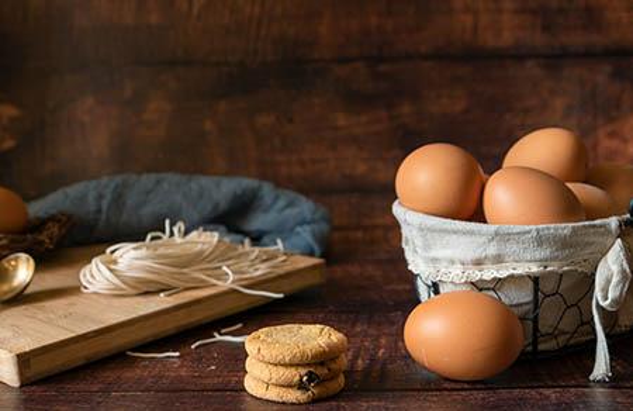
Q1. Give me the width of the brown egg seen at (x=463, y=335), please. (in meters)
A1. The brown egg seen at (x=463, y=335): about 0.042 m.

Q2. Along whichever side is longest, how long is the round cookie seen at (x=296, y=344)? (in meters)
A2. 0.049 m, roughly.

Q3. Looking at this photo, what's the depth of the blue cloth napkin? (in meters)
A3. That's 1.088 m.

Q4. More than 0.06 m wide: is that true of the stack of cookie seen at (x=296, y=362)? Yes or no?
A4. no

